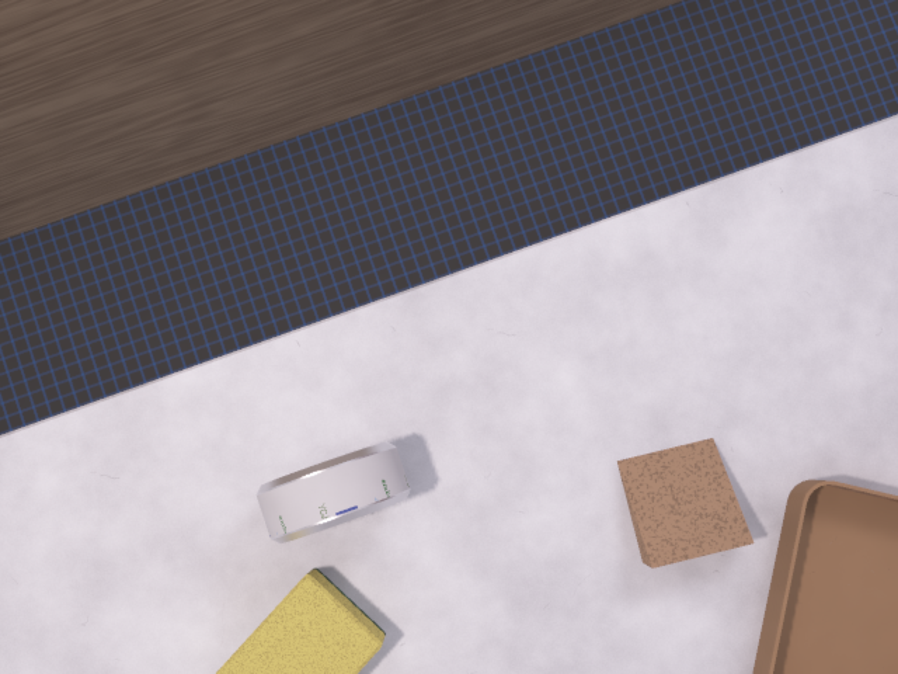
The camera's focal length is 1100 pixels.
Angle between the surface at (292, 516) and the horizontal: 31 deg
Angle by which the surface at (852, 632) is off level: 0 deg
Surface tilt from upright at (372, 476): 51 deg
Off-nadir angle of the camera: 6 deg
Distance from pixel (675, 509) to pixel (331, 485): 211 mm
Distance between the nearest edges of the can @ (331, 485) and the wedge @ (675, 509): 133 mm
